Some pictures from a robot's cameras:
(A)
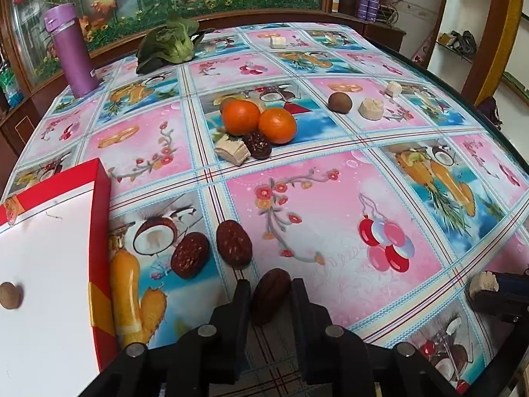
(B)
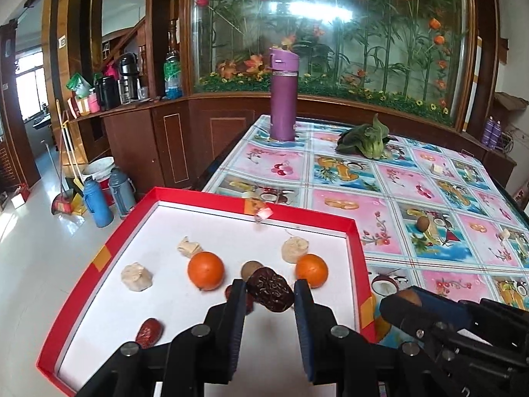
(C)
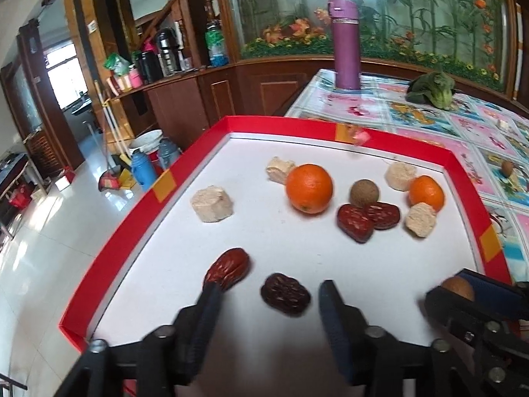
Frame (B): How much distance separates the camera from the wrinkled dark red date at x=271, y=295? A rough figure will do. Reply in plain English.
About 12 cm from the camera.
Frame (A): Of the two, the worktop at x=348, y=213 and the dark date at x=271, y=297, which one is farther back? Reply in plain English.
The worktop.
